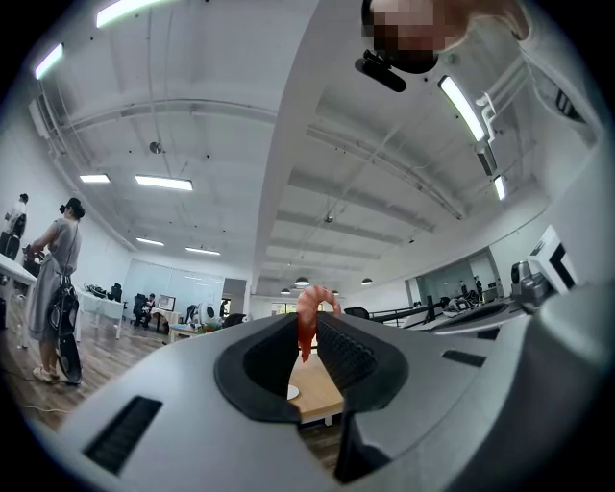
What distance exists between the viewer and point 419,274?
493.5 cm

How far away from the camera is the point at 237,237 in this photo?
5015mm

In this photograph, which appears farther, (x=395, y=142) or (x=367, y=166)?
(x=367, y=166)

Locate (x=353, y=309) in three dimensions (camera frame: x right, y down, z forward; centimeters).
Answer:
(50.8, 72.0, 146.7)

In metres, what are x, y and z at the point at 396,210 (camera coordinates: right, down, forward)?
(2.638, -0.976, 3.826)

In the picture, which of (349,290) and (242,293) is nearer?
(242,293)

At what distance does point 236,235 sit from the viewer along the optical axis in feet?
15.993

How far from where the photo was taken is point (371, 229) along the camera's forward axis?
4796 millimetres

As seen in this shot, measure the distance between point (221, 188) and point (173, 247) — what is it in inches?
149.21

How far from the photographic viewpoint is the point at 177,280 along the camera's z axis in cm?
419.0

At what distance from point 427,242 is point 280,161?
20.850 feet

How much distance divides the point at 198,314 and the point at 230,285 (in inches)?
153.13

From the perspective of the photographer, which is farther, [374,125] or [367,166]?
[367,166]

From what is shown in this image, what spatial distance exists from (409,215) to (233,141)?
502.8 cm

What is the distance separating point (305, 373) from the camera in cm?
68.8

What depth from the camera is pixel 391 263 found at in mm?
6061

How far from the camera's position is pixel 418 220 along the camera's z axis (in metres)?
4.213

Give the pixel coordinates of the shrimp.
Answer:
(308, 322)
